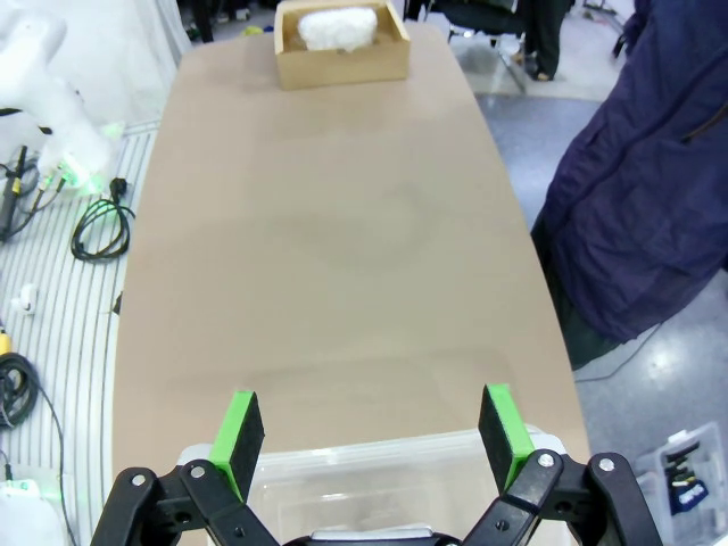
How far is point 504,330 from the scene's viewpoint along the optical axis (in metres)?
0.508

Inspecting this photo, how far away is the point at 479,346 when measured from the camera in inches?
19.62

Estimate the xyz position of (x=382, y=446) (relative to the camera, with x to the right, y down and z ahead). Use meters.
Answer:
(0.019, 0.175, 0.417)

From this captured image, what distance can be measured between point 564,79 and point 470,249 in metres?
2.367

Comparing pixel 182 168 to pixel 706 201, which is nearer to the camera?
pixel 706 201

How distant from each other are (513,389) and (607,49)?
10.950 ft

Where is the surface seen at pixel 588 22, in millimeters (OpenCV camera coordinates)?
(1949, -2262, 2738)

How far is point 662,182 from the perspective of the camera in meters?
0.426

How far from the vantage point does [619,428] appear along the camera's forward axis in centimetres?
131.1

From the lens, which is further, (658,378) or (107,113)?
(107,113)

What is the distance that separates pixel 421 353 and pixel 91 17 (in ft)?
6.105

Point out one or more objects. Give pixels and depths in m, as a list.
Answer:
- bin (375, 466): 0.429 m

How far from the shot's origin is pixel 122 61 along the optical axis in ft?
4.872

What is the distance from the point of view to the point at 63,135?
684 millimetres

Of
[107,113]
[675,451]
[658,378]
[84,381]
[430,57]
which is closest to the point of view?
[84,381]

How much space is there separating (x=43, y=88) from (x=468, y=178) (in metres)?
0.811

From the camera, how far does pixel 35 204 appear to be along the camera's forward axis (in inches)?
27.85

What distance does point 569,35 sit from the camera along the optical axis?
2541 mm
